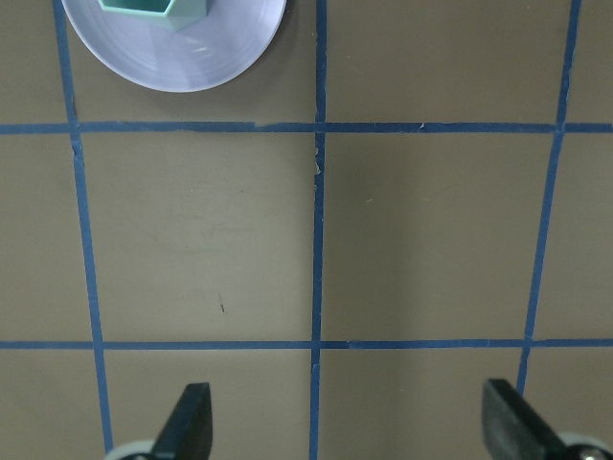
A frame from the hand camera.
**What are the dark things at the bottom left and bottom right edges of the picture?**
They appear to be the two fingers of the gripper.

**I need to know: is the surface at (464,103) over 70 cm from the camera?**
No.

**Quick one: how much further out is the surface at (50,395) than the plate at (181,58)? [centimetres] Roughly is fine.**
Roughly 10 cm.

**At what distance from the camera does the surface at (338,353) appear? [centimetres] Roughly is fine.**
Roughly 51 cm.

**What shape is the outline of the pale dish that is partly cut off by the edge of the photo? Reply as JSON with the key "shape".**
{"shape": "round"}

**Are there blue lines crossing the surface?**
Yes, blue lines cross the surface and form a grid.

